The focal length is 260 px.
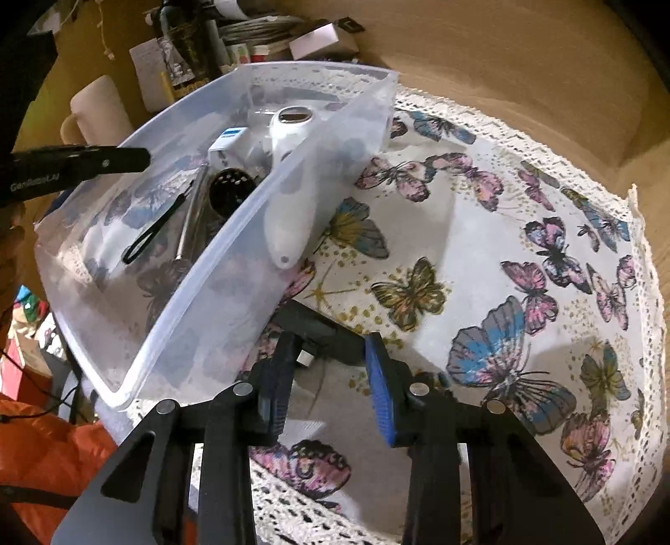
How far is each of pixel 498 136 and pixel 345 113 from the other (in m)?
0.23

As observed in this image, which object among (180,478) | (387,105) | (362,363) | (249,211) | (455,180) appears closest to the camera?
(180,478)

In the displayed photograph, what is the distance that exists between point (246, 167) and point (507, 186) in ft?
0.74

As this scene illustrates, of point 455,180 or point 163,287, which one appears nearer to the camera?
point 163,287

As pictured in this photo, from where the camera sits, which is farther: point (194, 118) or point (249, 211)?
point (194, 118)

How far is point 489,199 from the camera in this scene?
7.01 inches

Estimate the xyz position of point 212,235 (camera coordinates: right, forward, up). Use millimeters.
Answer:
(-75, 153, 28)

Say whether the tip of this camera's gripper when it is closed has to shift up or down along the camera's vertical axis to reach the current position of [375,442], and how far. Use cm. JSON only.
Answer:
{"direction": "down", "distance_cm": 3.9}

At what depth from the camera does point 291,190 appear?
0.10m

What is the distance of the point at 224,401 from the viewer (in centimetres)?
6.9

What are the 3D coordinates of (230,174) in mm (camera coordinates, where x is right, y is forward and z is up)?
(-58, 138, 62)

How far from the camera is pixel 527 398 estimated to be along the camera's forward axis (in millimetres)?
100

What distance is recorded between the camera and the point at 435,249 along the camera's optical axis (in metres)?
0.15

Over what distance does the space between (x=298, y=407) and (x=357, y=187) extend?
0.496 feet

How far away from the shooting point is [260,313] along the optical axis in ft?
0.40

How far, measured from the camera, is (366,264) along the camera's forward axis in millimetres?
149

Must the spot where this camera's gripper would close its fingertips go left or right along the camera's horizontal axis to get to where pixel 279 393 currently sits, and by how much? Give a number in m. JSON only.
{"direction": "left", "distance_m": 0.017}

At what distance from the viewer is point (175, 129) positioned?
0.16 meters

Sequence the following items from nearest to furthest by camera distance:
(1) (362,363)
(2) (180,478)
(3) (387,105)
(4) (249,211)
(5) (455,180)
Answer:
1. (2) (180,478)
2. (4) (249,211)
3. (1) (362,363)
4. (3) (387,105)
5. (5) (455,180)

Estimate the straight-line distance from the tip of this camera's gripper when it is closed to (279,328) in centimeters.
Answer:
2.9

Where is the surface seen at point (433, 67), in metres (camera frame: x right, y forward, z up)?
(0.145, 0.246, 0.291)

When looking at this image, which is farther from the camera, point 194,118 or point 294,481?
point 194,118

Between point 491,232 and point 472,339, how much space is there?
0.09 meters

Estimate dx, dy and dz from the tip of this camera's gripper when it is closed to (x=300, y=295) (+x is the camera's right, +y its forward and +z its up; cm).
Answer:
(-1.6, 1.2, 2.7)

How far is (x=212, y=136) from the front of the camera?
215 mm

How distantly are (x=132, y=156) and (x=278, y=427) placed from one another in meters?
0.19

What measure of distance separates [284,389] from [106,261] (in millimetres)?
198
